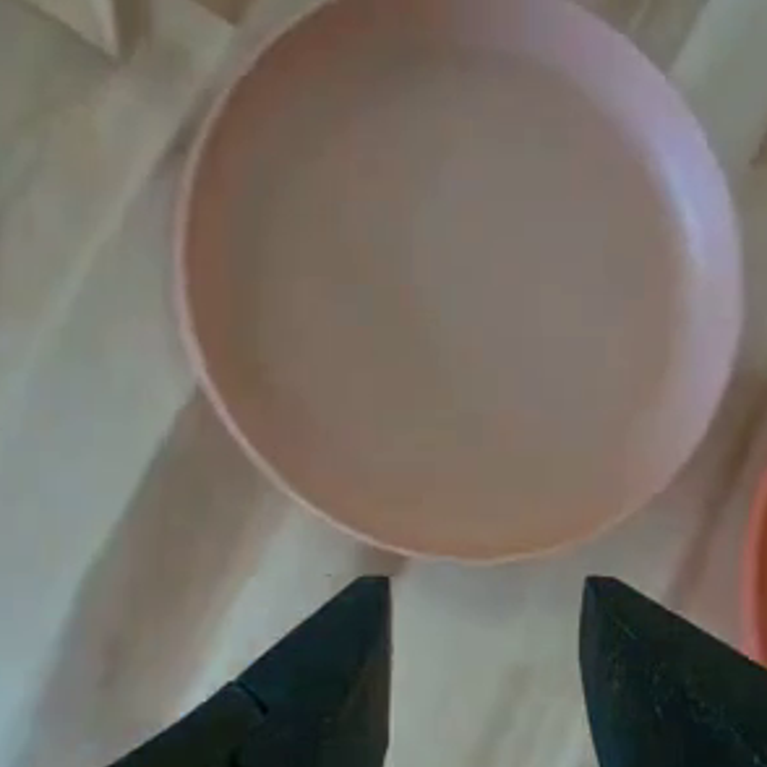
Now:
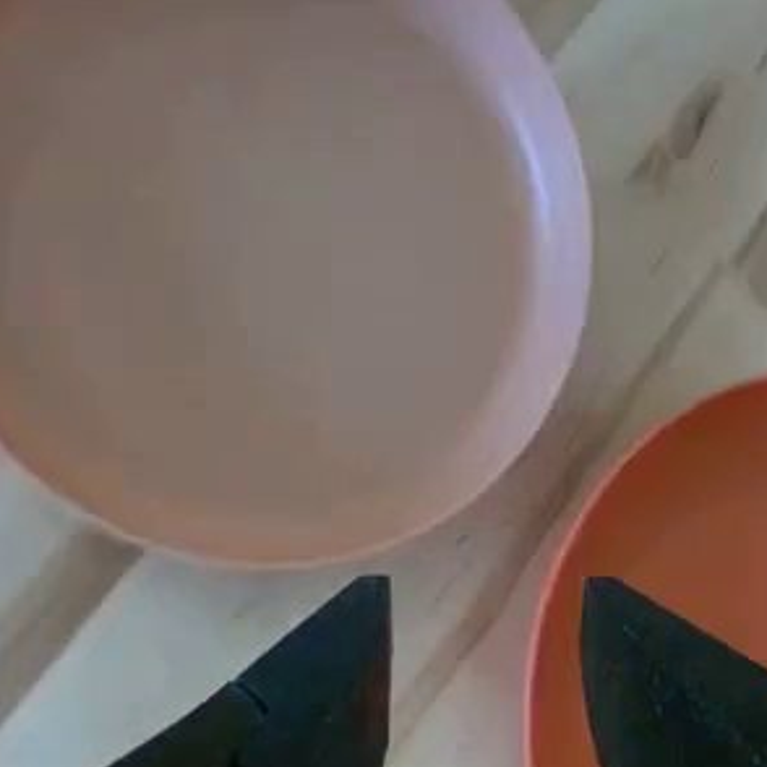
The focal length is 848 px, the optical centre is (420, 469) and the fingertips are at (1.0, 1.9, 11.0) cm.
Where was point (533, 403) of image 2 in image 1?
[708, 384]
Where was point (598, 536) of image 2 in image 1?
out of view
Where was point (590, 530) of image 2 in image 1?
out of view
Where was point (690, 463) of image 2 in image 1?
out of view
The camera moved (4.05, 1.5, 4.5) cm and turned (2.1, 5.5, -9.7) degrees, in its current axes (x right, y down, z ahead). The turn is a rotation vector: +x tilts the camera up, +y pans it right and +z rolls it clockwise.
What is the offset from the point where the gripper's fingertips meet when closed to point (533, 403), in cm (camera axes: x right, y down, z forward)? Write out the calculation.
Match in image 1: (708, 384)
Lens distortion: small
Corrected for the turn = (708, 384) rotated by (-2.1, -5.5, 9.7) degrees = (627, 459)
Parallax in x = 627 - 533 = 94 px
Pixels from centre = 627 - 420 = 207 px
Depth = (focal length × move right - pixels from centre × move ahead) / parallax = (848 × 4.05 - 207 × 4.5) / 94 = (3434.4 - 931.5) / 94 = 2502.9 / 94 = 26.6 cm
Right of the camera = (x - centre x) × depth / focal length = (533 - 420) × 26.6 / 848 = 3.5 cm
Down from the camera = (y - centre y) × depth / focal length = (403 - 469) × 26.6 / 848 = -2.1 cm
Offset = (right, down, depth) - fingertips = (3.5, -2.1, 26.6) - (1.0, 1.9, 11.0) = (2.5, -4.0, 15.6) cm
Would closing now pinch that exact spot? no
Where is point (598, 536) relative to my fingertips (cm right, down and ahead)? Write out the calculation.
Match in image 1: out of view, so can't triangulate
Depth ≈ 26.4 cm
Right of the camera = (x - centre x) × depth / focal length = (598 - 420) × 26.4 / 848 = 5.5 cm
Down from the camera = (y - centre y) × depth / focal length = (536 - 469) × 26.4 / 848 = 2.1 cm
Offset = (right, down, depth) - fingertips = (5.5, 2.1, 26.4) - (1.0, 1.9, 11.0) = (4.5, 0.2, 15.4) cm
Would closing now pinch that exact spot? no
